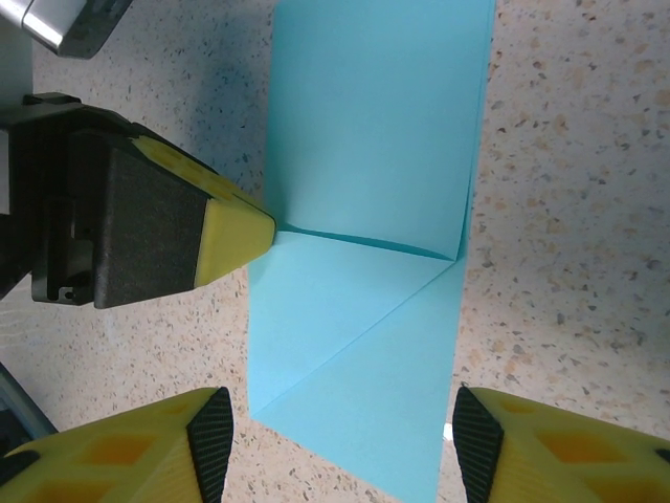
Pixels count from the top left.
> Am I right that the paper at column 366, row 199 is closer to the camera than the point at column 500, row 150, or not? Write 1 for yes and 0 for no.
0
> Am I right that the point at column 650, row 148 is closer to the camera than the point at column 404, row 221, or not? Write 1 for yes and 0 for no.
1
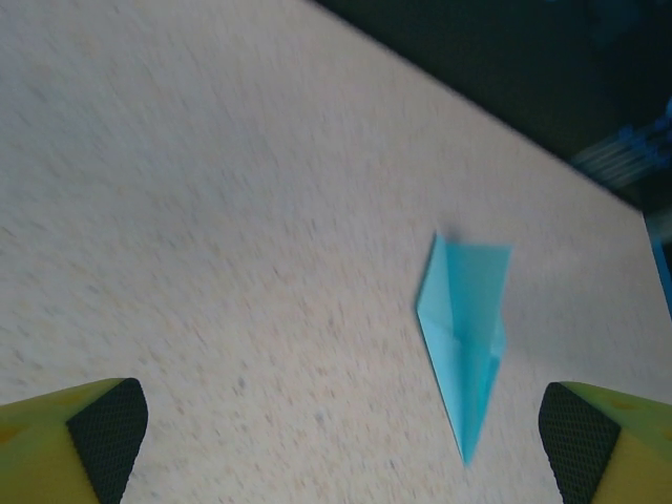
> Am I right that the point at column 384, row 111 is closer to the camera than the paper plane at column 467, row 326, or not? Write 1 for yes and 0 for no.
0
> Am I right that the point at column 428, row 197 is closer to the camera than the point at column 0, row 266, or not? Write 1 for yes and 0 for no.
0
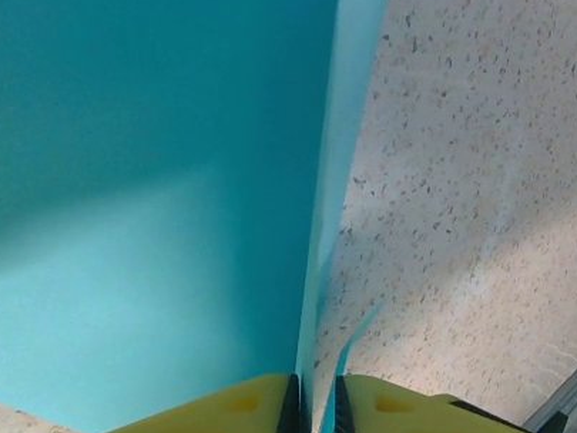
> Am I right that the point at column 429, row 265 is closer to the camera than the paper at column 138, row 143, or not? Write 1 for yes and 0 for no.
0
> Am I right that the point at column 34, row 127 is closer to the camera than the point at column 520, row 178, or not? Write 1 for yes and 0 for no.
1
